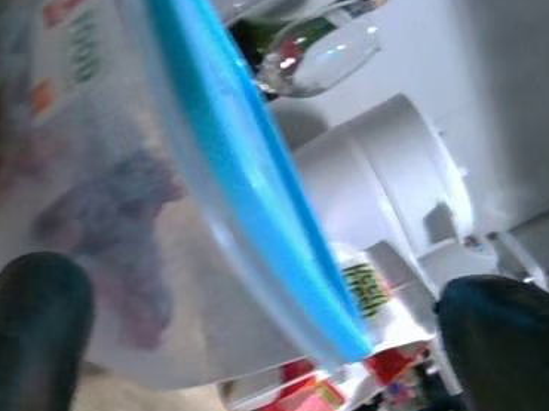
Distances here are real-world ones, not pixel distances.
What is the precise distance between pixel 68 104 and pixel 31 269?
91 millimetres

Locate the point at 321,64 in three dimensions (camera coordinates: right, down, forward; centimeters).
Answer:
(4.8, -14.8, 65.7)

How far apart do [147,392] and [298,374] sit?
0.085 metres

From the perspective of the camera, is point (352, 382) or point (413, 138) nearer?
point (352, 382)

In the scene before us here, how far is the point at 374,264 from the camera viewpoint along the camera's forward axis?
337mm

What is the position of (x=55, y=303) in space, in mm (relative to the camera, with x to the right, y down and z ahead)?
(-31, 14, 83)

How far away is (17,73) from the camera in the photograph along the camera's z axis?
0.648 feet

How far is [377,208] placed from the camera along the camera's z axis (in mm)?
654

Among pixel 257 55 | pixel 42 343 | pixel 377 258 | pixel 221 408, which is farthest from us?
pixel 257 55

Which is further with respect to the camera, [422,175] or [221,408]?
[422,175]

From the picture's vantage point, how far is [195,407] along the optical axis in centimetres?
25.3

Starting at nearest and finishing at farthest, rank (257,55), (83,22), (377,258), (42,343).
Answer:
(42,343)
(83,22)
(377,258)
(257,55)

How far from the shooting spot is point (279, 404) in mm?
292

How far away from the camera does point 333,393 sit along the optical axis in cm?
31.0

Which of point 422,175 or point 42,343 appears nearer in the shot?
point 42,343

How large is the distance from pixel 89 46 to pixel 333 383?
0.205 metres

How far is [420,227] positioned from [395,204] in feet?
0.143

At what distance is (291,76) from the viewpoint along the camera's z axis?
632mm

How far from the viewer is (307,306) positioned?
0.150 metres

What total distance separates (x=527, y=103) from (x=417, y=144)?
0.410 meters

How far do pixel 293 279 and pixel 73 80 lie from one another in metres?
0.087

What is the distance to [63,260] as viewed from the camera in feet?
0.313

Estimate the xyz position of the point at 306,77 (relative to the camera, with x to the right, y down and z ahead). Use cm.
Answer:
(3.2, -13.2, 64.7)
